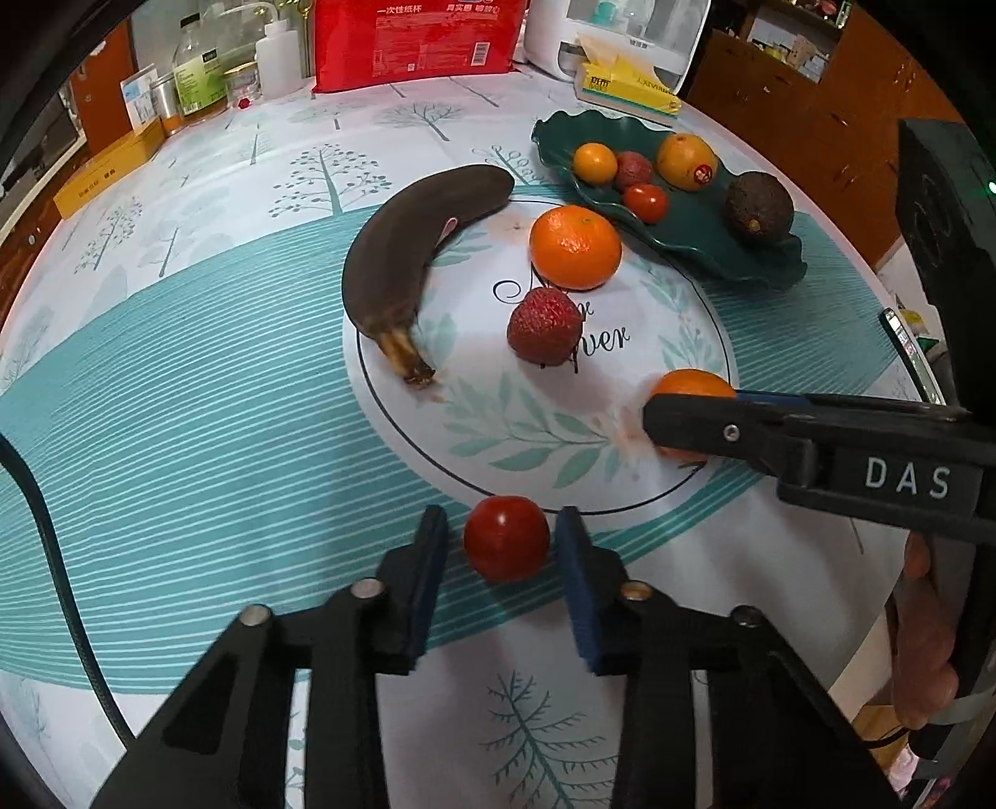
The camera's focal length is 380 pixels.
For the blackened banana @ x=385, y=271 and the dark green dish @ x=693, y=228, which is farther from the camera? the dark green dish
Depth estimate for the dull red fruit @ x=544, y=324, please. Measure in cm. ~14.0 centimeters
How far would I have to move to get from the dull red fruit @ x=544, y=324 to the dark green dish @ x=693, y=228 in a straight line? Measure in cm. ~18.6 centimeters
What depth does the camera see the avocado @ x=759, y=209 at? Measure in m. ~0.201 meters
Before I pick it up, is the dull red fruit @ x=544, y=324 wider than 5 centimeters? nope
